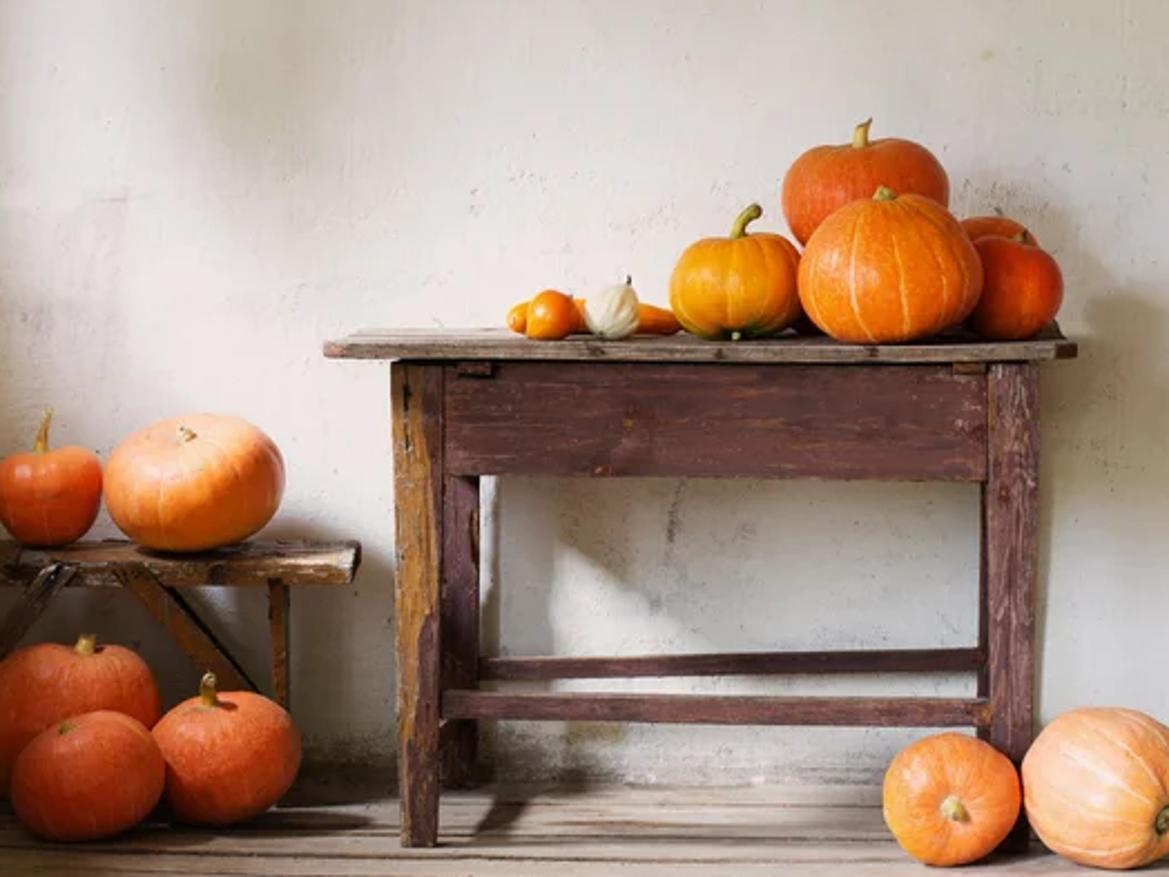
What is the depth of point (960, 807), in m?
3.57
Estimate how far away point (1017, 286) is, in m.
3.57
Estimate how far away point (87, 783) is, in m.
3.68
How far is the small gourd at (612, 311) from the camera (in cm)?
360.9
